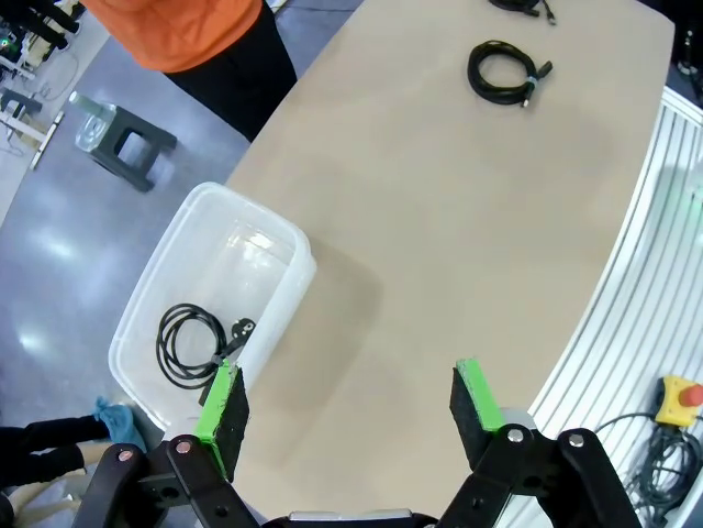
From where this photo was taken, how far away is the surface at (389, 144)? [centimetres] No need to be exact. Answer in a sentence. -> From the viewpoint of this photo, the surface at (389, 144) is 60 cm away.
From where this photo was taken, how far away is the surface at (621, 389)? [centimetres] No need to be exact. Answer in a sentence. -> From the viewpoint of this photo, the surface at (621, 389) is 56 cm away.
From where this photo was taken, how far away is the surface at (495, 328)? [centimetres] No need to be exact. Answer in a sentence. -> From the viewpoint of this photo, the surface at (495, 328) is 51 cm away.
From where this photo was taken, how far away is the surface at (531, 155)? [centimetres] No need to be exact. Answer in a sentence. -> From the viewpoint of this photo, the surface at (531, 155) is 54 cm away.
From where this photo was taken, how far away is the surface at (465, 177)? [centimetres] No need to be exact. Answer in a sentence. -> From the viewpoint of this photo, the surface at (465, 177) is 56 cm away.
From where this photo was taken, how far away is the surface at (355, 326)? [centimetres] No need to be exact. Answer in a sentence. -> From the viewpoint of this photo, the surface at (355, 326) is 56 cm away.
